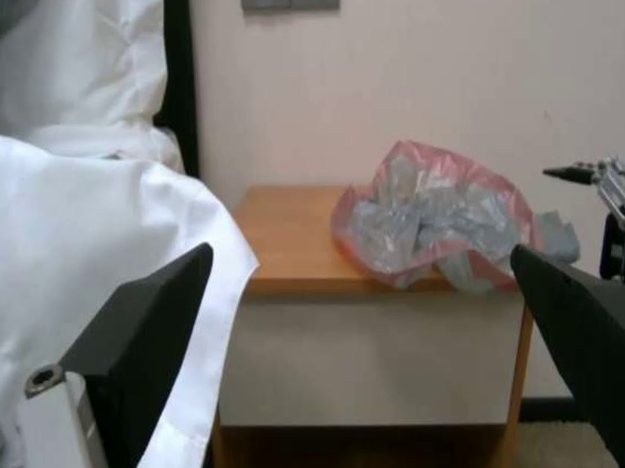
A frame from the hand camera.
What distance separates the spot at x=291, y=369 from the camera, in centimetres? Maybe 41.8 cm.
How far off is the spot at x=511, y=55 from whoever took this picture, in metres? The depth is 0.639 m.
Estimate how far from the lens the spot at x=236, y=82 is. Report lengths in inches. Somewhere near 26.0 in.
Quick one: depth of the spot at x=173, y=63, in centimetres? Looks like 61.4 cm.
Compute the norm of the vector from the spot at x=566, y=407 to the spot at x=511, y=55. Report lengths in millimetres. That's roughly 605 mm.
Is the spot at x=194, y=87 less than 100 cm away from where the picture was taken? yes
